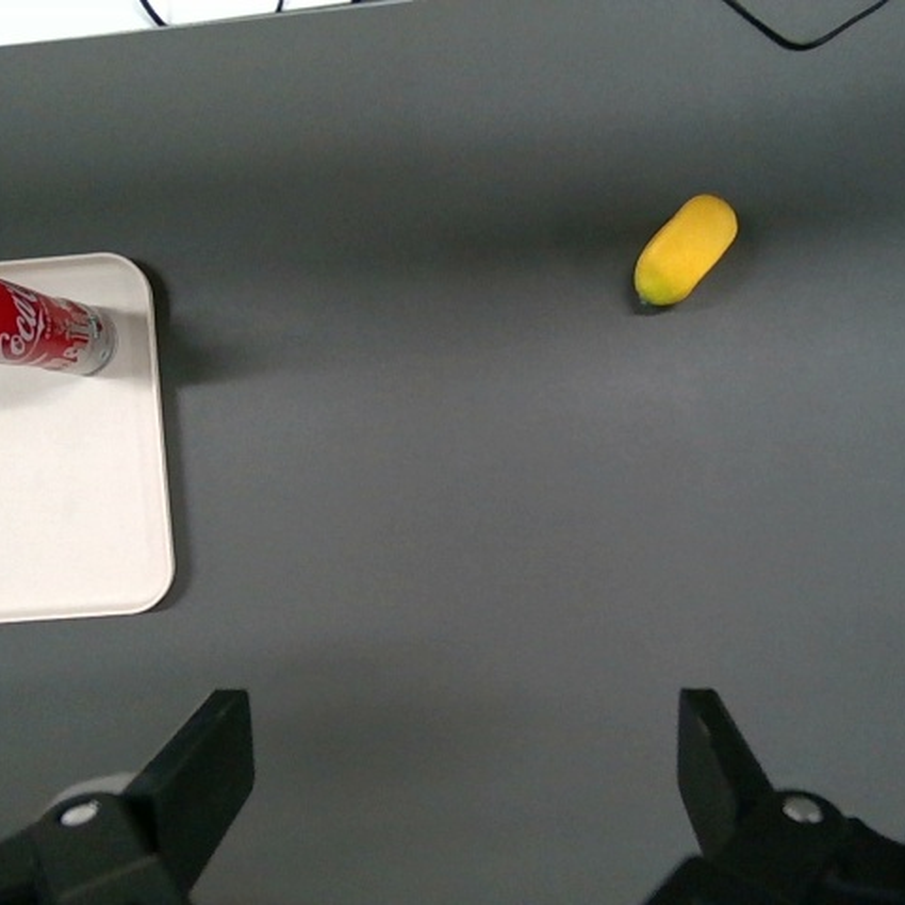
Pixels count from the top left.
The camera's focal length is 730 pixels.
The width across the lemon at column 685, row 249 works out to 4 centimeters.
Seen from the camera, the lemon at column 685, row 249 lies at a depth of 48 centimeters.
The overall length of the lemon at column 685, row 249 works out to 9 centimeters.
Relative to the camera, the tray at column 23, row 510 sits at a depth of 54 centimeters.
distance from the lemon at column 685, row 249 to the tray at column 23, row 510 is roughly 52 centimeters
